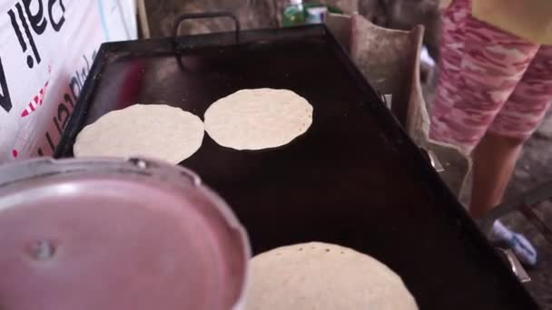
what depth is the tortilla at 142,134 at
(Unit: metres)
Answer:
1.42 m
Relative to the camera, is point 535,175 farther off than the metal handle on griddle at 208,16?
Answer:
Yes
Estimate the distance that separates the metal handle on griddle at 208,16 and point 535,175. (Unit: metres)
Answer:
1.27 m
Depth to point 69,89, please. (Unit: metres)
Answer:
1.53 m
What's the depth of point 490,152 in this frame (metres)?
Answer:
1.72 m
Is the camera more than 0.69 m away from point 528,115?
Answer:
Yes
